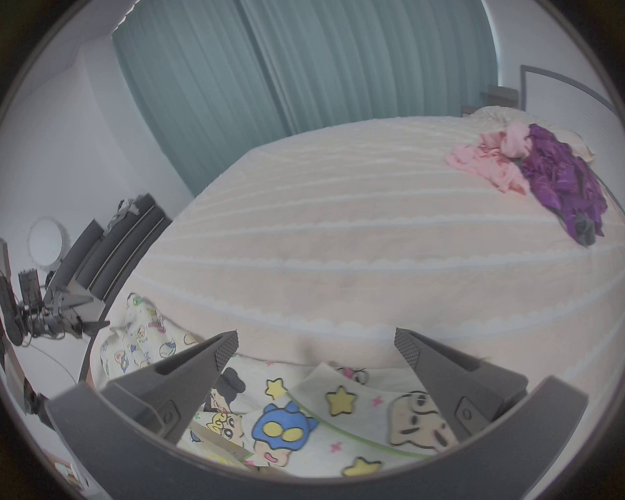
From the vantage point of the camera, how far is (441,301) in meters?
0.138

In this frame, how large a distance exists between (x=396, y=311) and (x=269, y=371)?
0.133 meters

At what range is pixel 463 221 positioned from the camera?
0.615 feet

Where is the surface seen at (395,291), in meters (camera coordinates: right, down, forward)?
(0.086, 0.042, 0.161)

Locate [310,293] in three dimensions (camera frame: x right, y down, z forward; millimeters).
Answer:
(-2, 50, 189)

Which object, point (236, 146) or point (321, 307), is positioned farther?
point (236, 146)

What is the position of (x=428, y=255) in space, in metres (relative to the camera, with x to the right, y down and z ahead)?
(0.136, 0.006, 0.175)

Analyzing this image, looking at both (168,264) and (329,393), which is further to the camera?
(168,264)

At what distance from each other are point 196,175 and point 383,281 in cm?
248.2

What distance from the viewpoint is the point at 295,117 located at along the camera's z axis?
1.138 metres

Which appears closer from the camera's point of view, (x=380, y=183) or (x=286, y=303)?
(x=286, y=303)

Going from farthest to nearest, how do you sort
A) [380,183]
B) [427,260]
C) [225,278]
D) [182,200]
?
1. [182,200]
2. [380,183]
3. [225,278]
4. [427,260]

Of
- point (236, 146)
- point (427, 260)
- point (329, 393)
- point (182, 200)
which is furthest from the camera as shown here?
point (182, 200)

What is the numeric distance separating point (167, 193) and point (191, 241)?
6.503 feet

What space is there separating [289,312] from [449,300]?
0.167 metres

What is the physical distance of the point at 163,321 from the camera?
0.679 feet

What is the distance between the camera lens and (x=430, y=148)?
1.188 feet

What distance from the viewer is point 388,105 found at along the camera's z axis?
0.943 metres

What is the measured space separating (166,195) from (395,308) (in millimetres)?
2415

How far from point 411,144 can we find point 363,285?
19.01 inches

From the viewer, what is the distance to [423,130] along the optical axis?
491mm

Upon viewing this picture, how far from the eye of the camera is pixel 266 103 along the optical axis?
1097 millimetres

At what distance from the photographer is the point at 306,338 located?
0.154 metres
